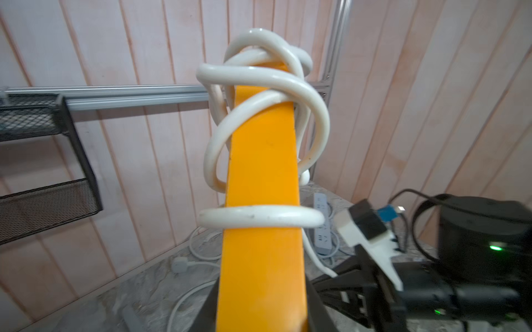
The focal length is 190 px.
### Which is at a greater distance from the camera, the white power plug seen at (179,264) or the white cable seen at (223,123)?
white power plug

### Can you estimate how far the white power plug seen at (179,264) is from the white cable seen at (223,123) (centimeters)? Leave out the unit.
48.4

